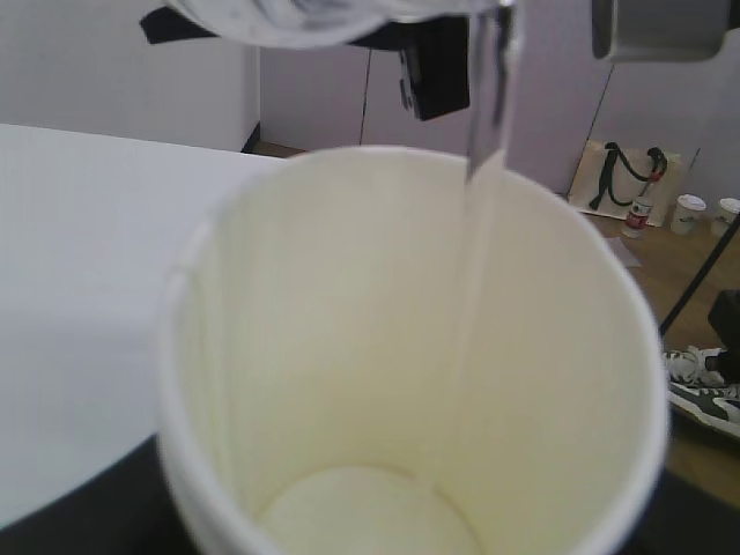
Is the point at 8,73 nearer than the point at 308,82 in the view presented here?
Yes

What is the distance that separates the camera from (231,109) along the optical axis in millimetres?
1723

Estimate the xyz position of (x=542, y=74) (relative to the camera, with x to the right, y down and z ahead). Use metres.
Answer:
(0.601, -0.641, 1.990)

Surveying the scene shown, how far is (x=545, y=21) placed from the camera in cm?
189.6

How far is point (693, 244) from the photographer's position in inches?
82.43

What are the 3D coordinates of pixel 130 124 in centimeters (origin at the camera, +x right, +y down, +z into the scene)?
(-42.4, -23.8, 101.3)

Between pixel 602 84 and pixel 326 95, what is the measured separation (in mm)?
982

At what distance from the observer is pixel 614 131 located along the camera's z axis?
209.4 cm

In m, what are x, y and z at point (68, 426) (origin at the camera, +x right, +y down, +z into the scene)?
(-0.131, 0.073, 0.250)

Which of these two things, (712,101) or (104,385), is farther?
(712,101)

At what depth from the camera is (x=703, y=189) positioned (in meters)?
2.197

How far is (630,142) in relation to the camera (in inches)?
83.18

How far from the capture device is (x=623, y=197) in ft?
7.125

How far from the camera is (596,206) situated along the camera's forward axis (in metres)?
2.199

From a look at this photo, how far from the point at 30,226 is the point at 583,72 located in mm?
1973

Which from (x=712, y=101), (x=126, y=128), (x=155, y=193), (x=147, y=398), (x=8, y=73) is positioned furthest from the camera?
(x=712, y=101)

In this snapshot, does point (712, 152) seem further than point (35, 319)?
Yes

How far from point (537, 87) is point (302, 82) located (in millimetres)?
844

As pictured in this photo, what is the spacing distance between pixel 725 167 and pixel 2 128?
7.681ft

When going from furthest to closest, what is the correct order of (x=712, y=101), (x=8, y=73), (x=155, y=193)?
(x=712, y=101), (x=8, y=73), (x=155, y=193)

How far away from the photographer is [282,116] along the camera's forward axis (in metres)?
2.182

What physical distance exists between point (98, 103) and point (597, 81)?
5.512 feet

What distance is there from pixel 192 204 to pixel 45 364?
0.166 metres
